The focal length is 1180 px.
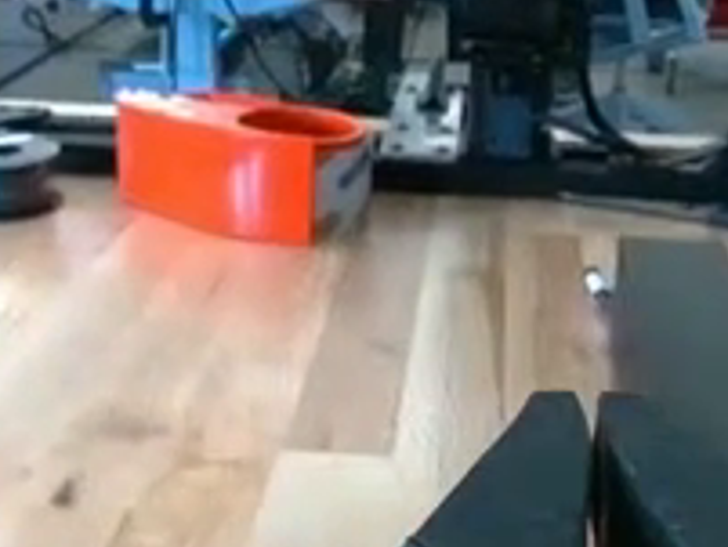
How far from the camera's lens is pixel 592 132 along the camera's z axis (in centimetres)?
76.5

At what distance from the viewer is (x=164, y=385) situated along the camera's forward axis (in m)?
0.519

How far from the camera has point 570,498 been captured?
8.0 cm

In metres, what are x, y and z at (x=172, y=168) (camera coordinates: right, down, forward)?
(-0.112, -0.063, 0.714)

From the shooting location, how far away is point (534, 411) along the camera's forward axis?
0.098 metres

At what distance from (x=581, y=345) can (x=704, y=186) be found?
248mm

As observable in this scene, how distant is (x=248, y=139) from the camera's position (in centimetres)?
67.4

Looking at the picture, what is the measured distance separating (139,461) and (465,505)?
397 mm

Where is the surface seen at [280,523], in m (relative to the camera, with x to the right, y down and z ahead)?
(-0.028, 0.088, 0.424)

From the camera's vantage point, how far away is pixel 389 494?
0.439m

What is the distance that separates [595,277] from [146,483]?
0.280 meters

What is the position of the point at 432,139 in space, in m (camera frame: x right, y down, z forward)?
(0.048, -0.091, 0.789)

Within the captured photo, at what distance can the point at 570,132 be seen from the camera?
2.604ft

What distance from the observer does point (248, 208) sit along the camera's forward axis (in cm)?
68.6

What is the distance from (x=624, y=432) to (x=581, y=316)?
0.497 meters

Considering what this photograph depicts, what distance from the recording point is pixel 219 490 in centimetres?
44.2

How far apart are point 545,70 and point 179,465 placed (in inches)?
15.23
